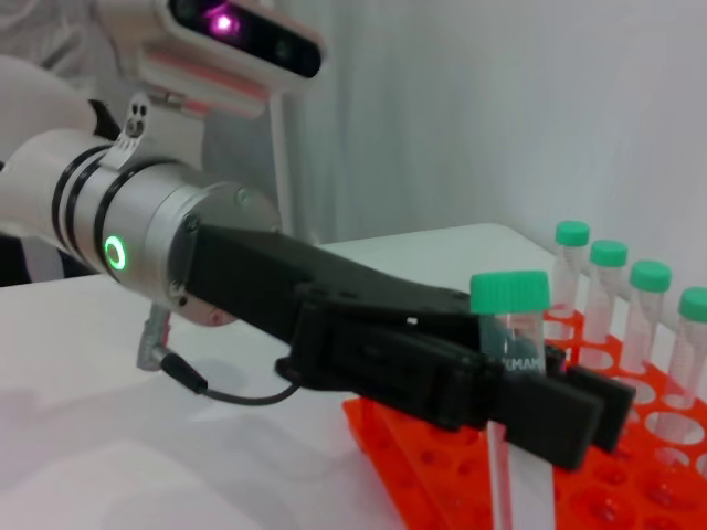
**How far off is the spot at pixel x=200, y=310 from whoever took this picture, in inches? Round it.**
9 in

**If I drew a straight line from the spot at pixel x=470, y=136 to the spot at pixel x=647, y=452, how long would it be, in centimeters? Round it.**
53 cm

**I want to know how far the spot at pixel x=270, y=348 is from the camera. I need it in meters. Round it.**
0.52 m

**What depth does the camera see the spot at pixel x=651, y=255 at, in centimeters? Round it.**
58 cm

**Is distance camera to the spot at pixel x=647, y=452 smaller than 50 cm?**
Yes

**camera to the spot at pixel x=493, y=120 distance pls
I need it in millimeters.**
758 mm

